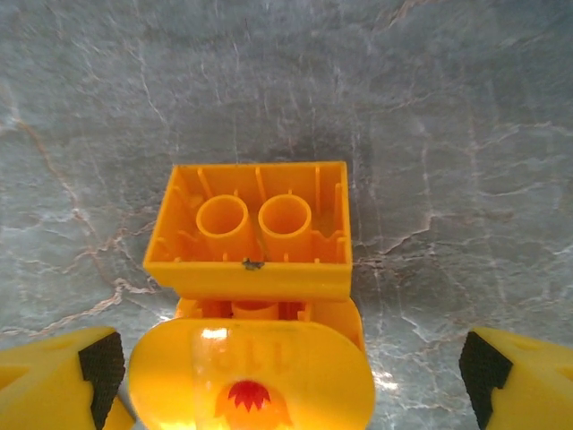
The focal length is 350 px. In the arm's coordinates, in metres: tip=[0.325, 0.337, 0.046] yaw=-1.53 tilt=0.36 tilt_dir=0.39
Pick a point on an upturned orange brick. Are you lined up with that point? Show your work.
Upturned orange brick: at (251, 228)
Where the gripper would land: (291, 343)
Offset right in the picture ≈ -0.010 m
Offset up in the picture ≈ 0.031 m
Picture right, in the arm's axes = (cos(yaw), sin(yaw)) = (cos(-1.53), sin(-1.53)) = (0.041, -0.999)
Picture up, in the arm's axes = (-sin(yaw), cos(yaw)) = (0.999, 0.041)
Move = offset right * picture right + offset up * picture up = -0.010 * (0.041, -0.999) + 0.031 * (0.999, 0.041) = (0.031, 0.011) m
Goal = tip + move = (0.325, 0.337) + (0.031, 0.011) = (0.356, 0.348) m
Distance to move = sqrt(0.031^2 + 0.011^2) = 0.033 m
Lined up (within 0.02 m)? 0.033 >= 0.02, so no
